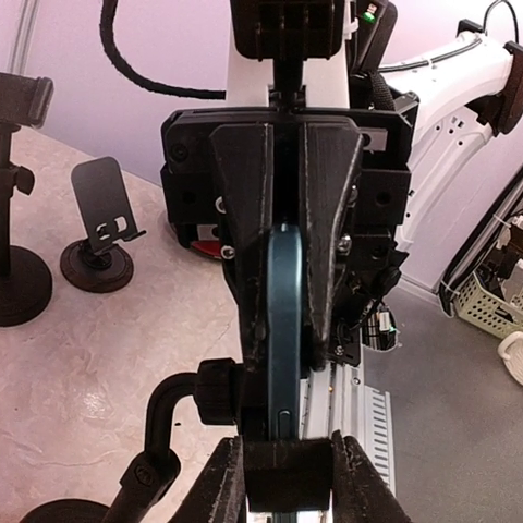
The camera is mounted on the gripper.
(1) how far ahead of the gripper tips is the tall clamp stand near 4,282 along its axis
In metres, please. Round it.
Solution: Still 0.23 m.
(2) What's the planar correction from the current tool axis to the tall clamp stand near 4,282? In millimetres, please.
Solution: Move the gripper 291 mm left and 77 mm down.
